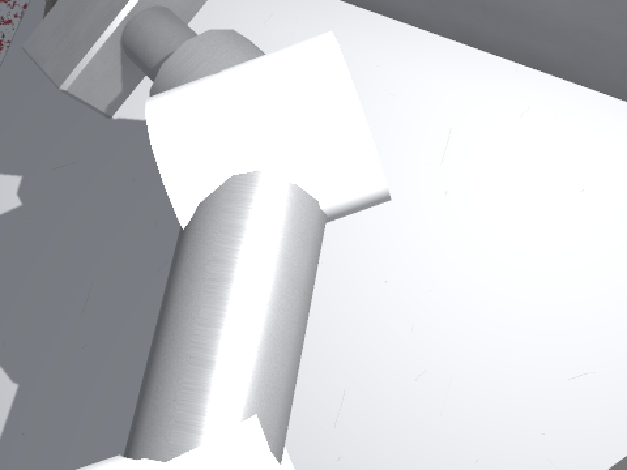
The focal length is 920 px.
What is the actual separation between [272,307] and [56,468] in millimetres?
407

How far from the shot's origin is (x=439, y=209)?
77.7 cm

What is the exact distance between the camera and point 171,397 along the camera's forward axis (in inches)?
17.52

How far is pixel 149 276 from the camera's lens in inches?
31.30

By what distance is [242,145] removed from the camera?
1.588ft

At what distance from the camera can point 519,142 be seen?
0.777 metres

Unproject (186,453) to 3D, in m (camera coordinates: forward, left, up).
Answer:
(0.432, 0.060, -0.103)

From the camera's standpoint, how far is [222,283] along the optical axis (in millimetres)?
463

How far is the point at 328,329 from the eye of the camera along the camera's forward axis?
773mm

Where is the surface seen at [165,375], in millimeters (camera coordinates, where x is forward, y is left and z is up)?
(453, 73, -69)

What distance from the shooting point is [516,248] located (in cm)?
76.6

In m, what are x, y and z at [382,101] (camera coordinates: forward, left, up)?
(0.794, -0.059, 0.116)

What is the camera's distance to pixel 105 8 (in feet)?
1.929
